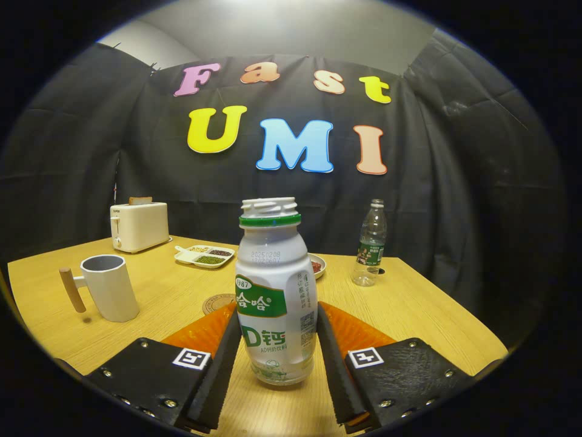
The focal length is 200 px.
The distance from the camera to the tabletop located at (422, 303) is 11.3 inches.
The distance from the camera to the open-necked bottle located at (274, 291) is 3.9 inches.
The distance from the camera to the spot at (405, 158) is 29.6 inches.
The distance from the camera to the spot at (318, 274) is 16.1 inches.
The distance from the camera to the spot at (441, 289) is 22.2 inches.
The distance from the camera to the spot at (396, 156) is 30.1 inches.
